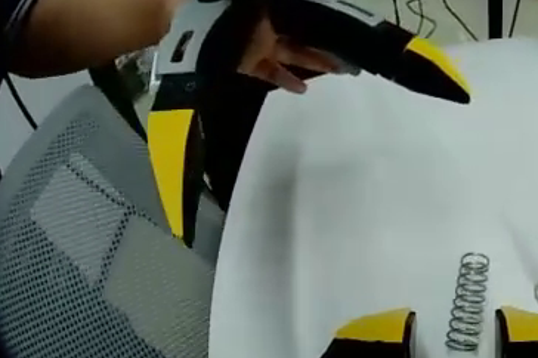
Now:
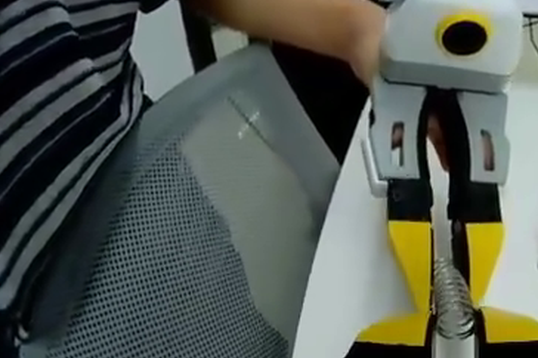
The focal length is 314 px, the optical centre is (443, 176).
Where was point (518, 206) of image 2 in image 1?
[476, 204]
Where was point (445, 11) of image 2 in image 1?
moved
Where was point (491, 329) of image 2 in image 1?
on the gripper
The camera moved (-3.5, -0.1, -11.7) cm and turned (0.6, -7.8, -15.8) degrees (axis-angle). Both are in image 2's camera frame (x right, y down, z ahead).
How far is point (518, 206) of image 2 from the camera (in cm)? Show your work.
Same point in image 1: (476, 204)
Lens distortion: small
Corrected for the turn = (476, 204) rotated by (-0.6, 7.8, 15.8) degrees = (510, 222)
Disparity in y = 222 - 206 = 16 px
Pixels from centre = 222 - 176 = 46 px
Depth = (focal length * move down - pixels from centre * move ahead) / disparity = (314 * (-0.1) - 46 * (-11.7)) / 16 = (-31.4 - (-538.2)) / 16 = 506.8 / 16 = 31.7 cm
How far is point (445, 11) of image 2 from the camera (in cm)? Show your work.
Same point in image 1: it moved, so can't triangulate
Estimated depth ~ 13.0 cm
